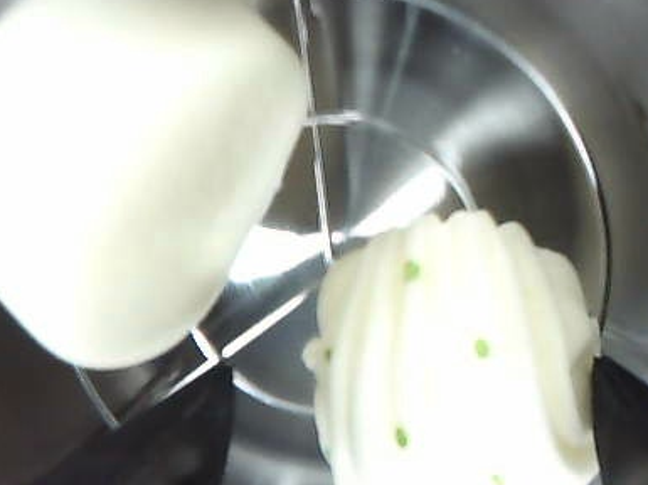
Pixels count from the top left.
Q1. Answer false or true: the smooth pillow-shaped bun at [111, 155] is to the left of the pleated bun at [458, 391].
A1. True.

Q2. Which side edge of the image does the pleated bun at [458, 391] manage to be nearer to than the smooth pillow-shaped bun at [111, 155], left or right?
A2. Right.

